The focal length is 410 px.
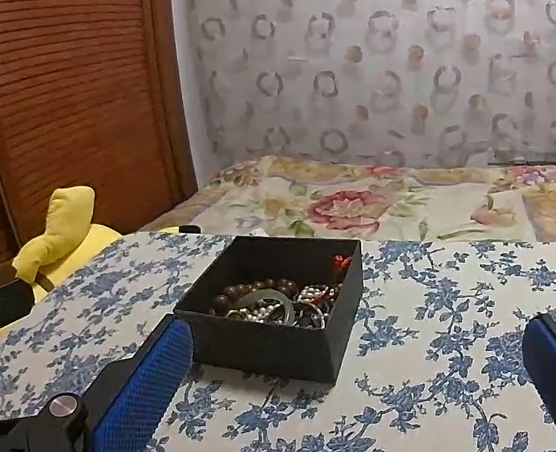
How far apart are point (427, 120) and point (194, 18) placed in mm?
1480

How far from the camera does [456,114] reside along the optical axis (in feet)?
6.38

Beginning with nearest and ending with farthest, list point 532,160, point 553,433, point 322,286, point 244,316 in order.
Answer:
point 553,433
point 244,316
point 322,286
point 532,160

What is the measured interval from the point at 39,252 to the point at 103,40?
2.480 ft

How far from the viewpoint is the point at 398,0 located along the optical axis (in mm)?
1797

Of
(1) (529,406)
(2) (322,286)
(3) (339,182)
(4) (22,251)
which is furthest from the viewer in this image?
(3) (339,182)

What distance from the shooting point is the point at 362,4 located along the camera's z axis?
6.131 ft

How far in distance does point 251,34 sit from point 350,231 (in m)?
1.52

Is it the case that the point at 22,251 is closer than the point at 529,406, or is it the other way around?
the point at 529,406

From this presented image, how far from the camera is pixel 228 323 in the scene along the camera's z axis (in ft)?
0.97

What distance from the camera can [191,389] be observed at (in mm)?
311

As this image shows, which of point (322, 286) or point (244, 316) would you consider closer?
point (244, 316)

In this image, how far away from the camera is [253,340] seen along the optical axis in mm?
297

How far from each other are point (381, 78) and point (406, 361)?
1967 mm

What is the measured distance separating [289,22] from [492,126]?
1.23m

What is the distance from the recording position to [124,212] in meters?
1.27

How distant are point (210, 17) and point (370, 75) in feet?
3.27

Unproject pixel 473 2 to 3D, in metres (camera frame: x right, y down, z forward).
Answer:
(0.941, -1.132, 1.663)

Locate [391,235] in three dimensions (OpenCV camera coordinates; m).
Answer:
(0.298, 0.028, 1.055)

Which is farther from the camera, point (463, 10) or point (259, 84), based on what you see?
point (259, 84)

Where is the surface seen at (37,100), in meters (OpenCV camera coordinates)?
(-0.640, -0.304, 0.897)

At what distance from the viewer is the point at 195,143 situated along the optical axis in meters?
2.47

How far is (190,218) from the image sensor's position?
1.24m
